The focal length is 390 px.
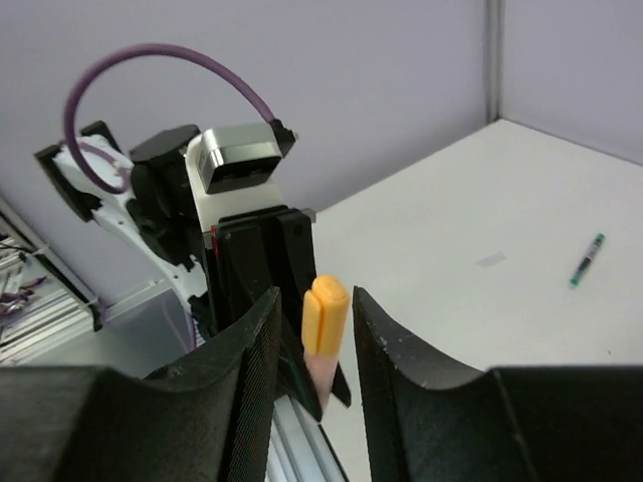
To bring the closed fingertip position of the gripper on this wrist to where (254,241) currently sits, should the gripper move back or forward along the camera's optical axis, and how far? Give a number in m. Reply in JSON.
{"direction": "forward", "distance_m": 0.088}

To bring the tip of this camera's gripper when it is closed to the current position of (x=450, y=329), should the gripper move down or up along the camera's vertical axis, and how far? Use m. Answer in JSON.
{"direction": "down", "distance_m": 0.103}

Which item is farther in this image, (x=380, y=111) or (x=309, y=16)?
(x=380, y=111)

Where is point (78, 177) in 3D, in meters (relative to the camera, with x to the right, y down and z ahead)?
(-0.285, -0.077, 0.460)

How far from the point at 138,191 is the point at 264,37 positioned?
51.1 centimetres

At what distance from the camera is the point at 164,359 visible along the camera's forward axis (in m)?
0.658

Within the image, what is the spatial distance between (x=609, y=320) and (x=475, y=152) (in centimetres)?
47.6

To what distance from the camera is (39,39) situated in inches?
22.15

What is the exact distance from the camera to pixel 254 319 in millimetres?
110

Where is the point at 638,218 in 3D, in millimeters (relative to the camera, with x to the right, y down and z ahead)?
(501, -37, 611)

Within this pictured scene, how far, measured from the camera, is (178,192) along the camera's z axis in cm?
28.9

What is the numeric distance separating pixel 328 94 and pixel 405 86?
18.7 cm

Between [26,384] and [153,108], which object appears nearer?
[26,384]

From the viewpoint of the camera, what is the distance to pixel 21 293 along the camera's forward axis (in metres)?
0.906

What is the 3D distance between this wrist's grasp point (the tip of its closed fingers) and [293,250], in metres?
0.102

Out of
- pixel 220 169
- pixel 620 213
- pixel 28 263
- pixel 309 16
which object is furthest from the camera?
pixel 28 263

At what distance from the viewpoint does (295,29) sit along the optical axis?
0.702m

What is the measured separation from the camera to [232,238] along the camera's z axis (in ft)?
0.755

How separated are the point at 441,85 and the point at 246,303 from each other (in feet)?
2.714

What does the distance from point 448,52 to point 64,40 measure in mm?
728

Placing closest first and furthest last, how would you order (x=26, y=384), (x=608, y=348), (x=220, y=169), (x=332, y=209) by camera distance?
(x=26, y=384) → (x=220, y=169) → (x=608, y=348) → (x=332, y=209)

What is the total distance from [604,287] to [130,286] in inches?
33.02

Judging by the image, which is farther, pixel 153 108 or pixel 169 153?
pixel 153 108

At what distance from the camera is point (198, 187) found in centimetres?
24.0

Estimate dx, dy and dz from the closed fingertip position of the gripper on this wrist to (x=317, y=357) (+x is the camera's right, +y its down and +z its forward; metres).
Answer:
(0.001, 0.041, 0.060)

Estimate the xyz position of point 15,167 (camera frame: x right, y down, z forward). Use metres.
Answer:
(-0.491, -0.121, 0.626)

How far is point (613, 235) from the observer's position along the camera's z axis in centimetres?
59.8
